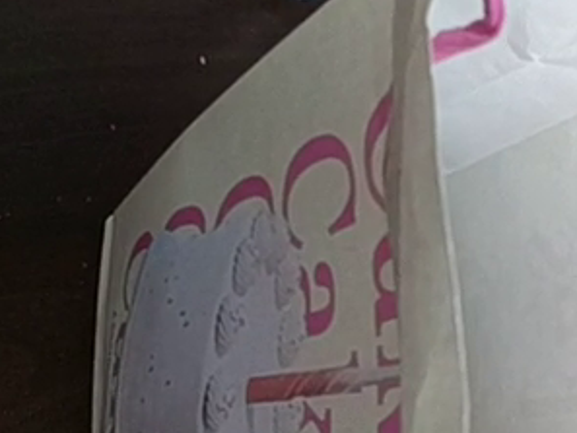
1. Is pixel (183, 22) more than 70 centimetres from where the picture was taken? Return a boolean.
false
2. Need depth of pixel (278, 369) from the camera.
14.8 centimetres
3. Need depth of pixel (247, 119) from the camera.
18.8 centimetres
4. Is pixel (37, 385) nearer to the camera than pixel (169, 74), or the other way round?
pixel (37, 385)
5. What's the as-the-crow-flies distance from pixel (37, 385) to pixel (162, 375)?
10.7 centimetres
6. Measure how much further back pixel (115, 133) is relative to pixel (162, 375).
13.9 centimetres
